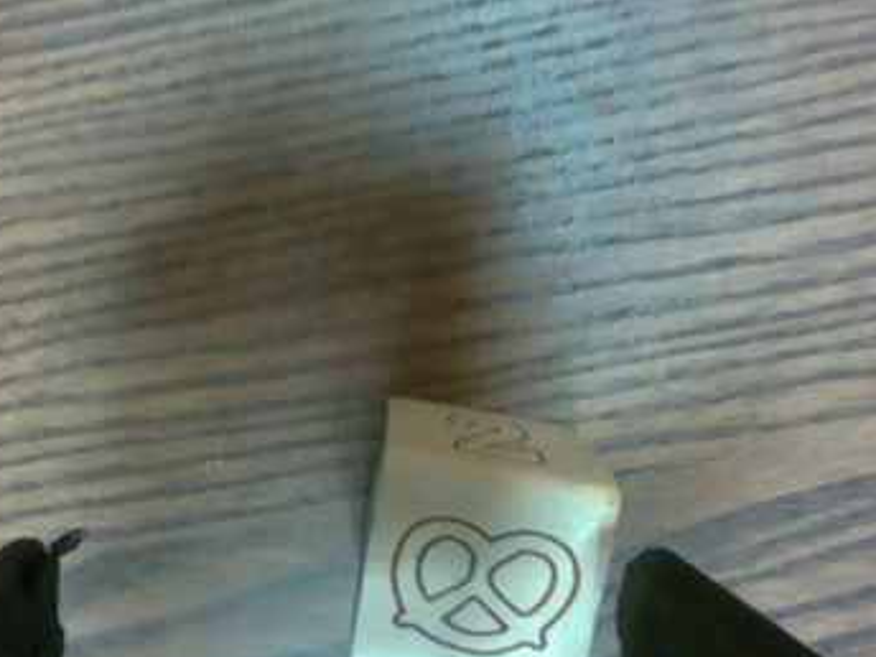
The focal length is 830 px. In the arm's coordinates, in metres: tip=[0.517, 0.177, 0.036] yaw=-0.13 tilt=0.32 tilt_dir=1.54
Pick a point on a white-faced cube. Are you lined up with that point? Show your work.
White-faced cube: at (497, 490)
Where the gripper would land: (362, 555)
Gap right in the picture ≈ 0.017 m
Gap up in the picture ≈ 0.009 m
Picture right, in the arm's axes = (cos(yaw), sin(yaw)) = (cos(-0.13), sin(-0.13)) = (0.992, -0.130)
Picture up, in the arm's axes = (-sin(yaw), cos(yaw)) = (0.130, 0.992)
Move = gap right × picture right + gap up × picture up = 0.017 × (0.992, -0.130) + 0.009 × (0.130, 0.992) = (0.018, 0.007) m
Target = tip + move = (0.517, 0.177) + (0.018, 0.007) = (0.535, 0.184) m
Distance to move = √(0.018² + 0.007²) = 0.019 m
Lined up (within 0.02 m)? 0.019 < 0.02, so yes
